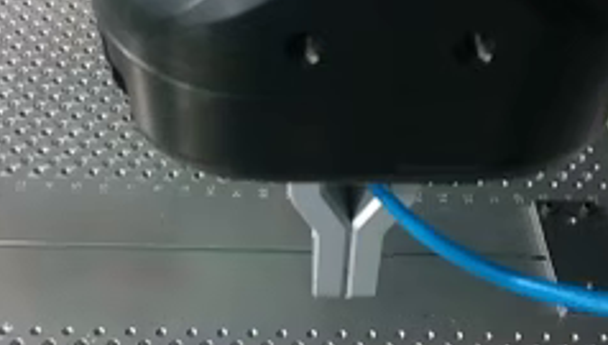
**Question:** Pixel (111, 154) from pixel (341, 315), distance?
(A) 14.3 centimetres
(B) 22.1 centimetres
**Answer:** (B) 22.1 centimetres

**Question:** What depth would a depth sensor at the camera report for pixel (425, 190)?
(A) 60.7 centimetres
(B) 33.1 centimetres
**Answer:** (A) 60.7 centimetres

**Question:** how far is it pixel (425, 190) to pixel (31, 146)
(A) 55.5 centimetres
(B) 182.4 centimetres
(C) 100.6 centimetres
(D) 30.6 centimetres
**Answer:** (D) 30.6 centimetres

**Question:** What distance separates pixel (111, 154) from the camera?
(A) 119.9 centimetres
(B) 60.1 centimetres
**Answer:** (B) 60.1 centimetres

